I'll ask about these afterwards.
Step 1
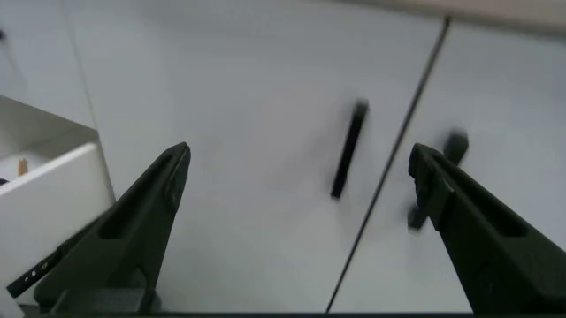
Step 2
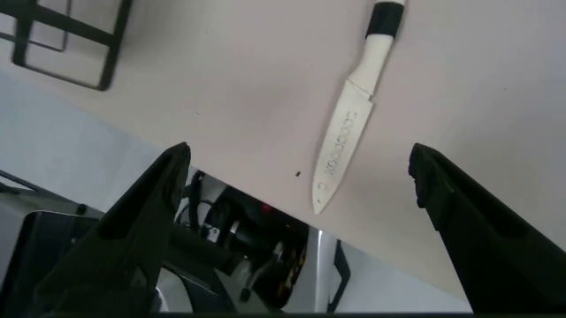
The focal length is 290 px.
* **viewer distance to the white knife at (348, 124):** 24 cm
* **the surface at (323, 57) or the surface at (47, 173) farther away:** the surface at (47, 173)
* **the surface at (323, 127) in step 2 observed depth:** 25 cm
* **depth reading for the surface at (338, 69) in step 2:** 25 cm
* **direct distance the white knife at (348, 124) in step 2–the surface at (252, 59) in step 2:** 11 cm
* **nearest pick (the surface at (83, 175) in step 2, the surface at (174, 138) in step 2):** the surface at (174, 138) in step 2
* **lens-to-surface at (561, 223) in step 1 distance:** 22 cm
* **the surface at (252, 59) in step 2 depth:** 26 cm
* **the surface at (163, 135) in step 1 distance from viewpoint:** 35 cm
